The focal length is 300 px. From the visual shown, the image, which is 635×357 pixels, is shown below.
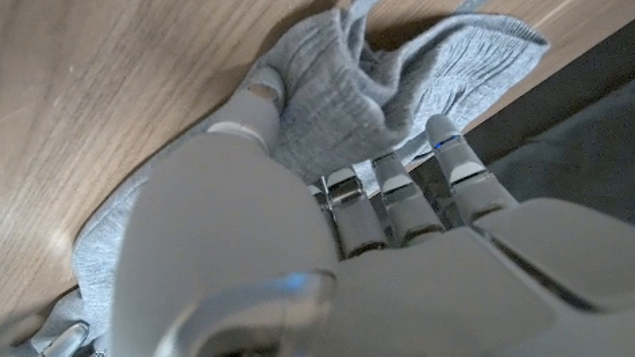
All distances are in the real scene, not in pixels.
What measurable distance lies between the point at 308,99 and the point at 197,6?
0.052m

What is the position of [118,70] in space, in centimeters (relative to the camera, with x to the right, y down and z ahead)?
(-7.8, -3.8, 10.9)

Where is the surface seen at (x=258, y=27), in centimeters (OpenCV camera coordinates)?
(-2.6, -5.9, 12.6)

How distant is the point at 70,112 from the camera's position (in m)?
0.113

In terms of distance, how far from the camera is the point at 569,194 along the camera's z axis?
0.368 m

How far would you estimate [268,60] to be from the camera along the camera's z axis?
131 mm

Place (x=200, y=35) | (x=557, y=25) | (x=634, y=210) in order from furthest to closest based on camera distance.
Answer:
(x=634, y=210)
(x=557, y=25)
(x=200, y=35)

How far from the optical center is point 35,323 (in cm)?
26.6

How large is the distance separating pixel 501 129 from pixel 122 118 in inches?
16.69

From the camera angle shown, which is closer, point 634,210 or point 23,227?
point 23,227

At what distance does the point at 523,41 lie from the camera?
18.3 centimetres

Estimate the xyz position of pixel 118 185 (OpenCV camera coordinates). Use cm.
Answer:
(-11.7, 0.4, 16.3)

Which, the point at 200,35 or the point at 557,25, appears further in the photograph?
the point at 557,25

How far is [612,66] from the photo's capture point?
367mm

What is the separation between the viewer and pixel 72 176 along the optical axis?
140mm

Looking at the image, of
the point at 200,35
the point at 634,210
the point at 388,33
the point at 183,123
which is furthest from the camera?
the point at 634,210

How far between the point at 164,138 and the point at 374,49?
0.414ft

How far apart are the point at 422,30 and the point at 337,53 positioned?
0.286 ft

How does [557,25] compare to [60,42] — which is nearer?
[60,42]

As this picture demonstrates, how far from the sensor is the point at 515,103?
1.324 feet

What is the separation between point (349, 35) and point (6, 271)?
0.824 feet

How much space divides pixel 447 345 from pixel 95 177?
0.568ft

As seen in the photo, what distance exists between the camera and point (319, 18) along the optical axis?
0.403 feet
